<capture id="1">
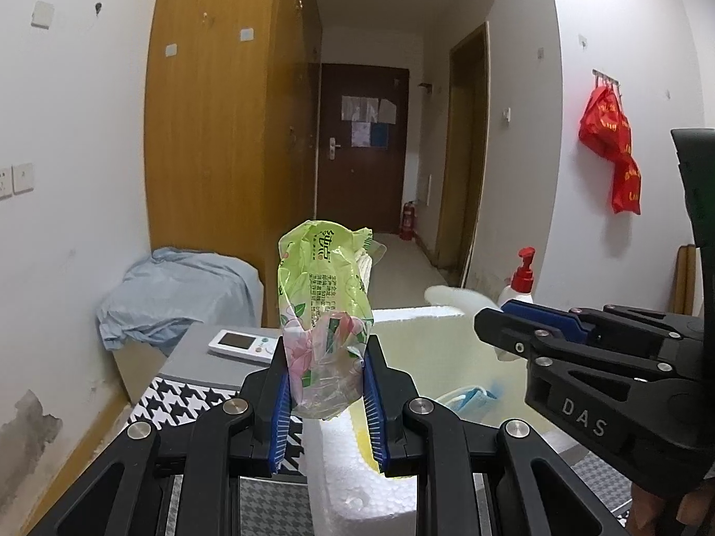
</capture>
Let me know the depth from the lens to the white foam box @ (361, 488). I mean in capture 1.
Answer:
Roughly 10.9 centimetres.
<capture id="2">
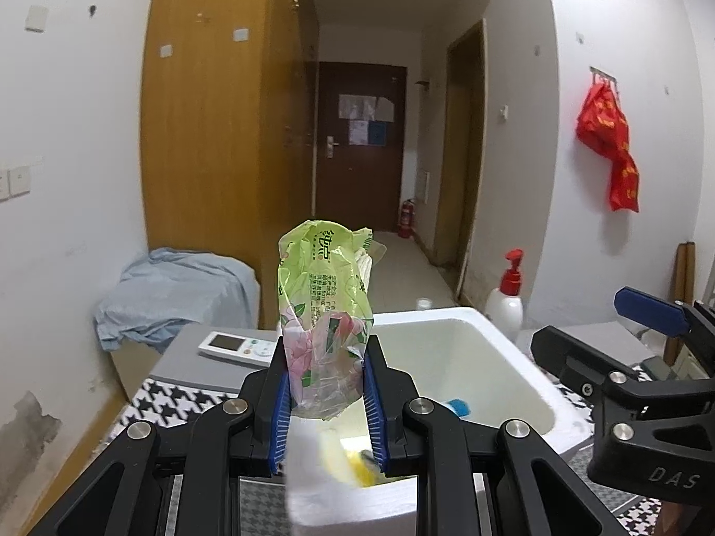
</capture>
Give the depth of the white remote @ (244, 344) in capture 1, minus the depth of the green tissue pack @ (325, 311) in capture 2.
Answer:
33.9 centimetres.
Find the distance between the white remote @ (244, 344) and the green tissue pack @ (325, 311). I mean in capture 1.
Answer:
Roughly 37.3 centimetres.
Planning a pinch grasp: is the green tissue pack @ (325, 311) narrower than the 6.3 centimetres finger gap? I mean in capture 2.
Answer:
Yes.
